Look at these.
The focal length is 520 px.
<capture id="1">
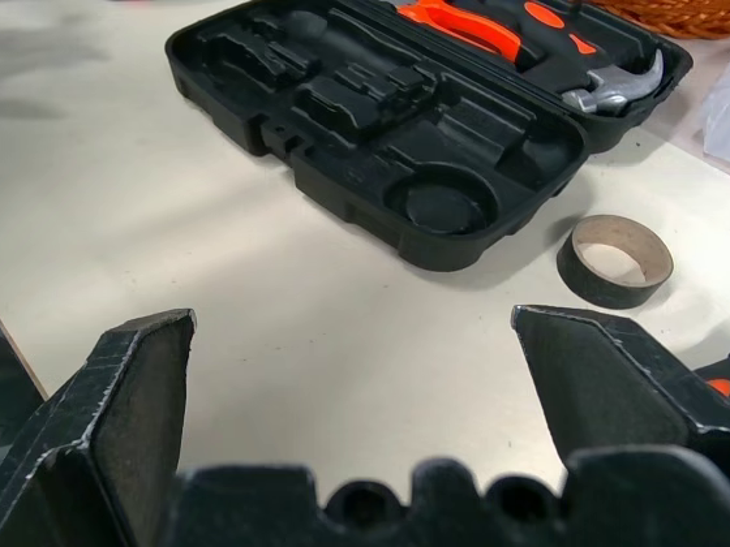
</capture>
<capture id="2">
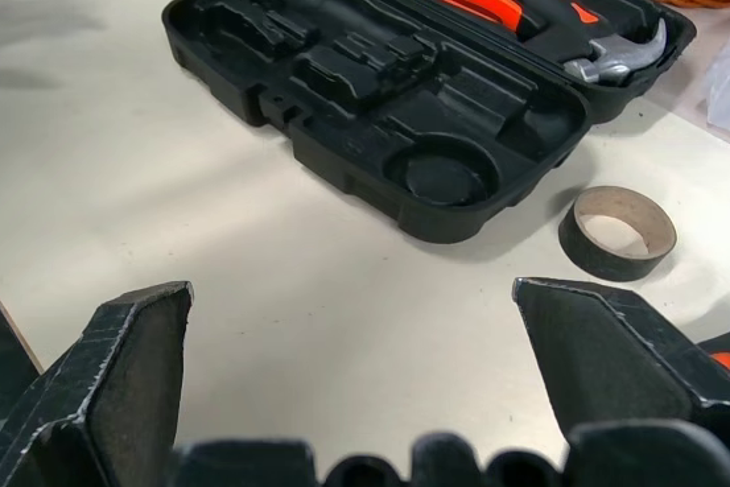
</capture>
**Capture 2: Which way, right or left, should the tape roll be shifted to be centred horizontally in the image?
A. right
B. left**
B. left

